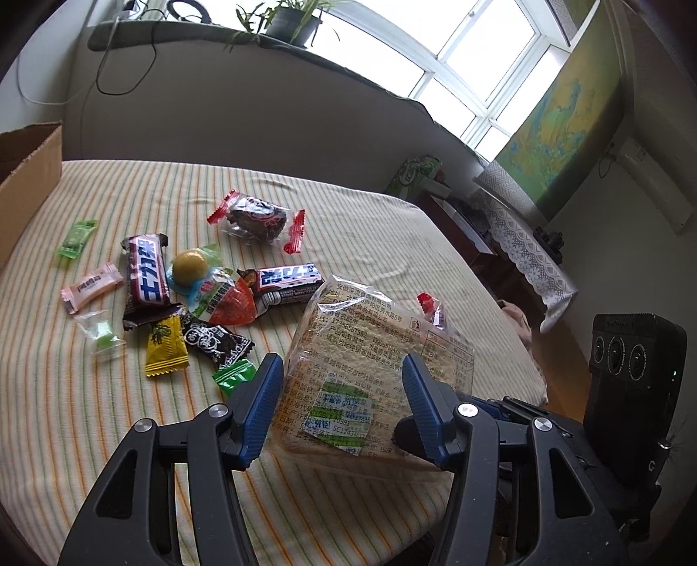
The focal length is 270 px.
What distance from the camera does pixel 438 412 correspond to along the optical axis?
75 millimetres

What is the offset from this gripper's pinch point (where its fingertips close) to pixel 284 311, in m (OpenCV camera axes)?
(-0.044, -0.018, 0.065)

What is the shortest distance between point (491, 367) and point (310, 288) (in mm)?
238

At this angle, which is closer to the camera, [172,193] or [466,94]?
[172,193]

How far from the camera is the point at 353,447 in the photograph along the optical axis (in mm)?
104

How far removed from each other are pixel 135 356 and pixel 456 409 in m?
0.162

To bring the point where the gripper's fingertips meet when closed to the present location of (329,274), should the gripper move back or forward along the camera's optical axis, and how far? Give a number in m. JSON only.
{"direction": "forward", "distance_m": 0.121}

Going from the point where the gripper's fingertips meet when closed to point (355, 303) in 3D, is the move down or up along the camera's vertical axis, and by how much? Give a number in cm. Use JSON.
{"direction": "up", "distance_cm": 2.8}

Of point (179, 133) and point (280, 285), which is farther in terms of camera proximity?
point (179, 133)

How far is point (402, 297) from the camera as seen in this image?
0.928ft

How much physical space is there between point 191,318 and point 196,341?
0.053ft

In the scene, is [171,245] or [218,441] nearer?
[218,441]

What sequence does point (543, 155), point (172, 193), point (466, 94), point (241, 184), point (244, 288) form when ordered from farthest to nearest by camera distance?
point (466, 94) > point (543, 155) > point (241, 184) > point (172, 193) > point (244, 288)

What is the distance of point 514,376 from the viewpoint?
0.288 meters

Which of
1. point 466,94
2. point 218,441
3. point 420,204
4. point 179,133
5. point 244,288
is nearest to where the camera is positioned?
point 218,441

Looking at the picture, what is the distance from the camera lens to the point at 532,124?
2.762ft

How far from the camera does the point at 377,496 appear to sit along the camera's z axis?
13.0cm

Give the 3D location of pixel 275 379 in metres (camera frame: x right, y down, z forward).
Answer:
(-0.028, 0.037, 0.104)

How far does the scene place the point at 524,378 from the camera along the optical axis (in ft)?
0.955

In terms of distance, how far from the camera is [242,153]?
24.49 inches

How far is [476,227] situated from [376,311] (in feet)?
3.638

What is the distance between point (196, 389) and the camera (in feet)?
0.416

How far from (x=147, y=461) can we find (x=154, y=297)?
0.369ft

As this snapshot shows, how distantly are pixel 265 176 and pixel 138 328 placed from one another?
25.3 cm

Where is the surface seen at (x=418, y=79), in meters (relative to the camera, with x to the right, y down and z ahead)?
(0.488, -1.360, 1.297)

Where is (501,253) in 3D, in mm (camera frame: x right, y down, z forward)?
(765, -174, 1136)

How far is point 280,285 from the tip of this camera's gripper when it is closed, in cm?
8.2
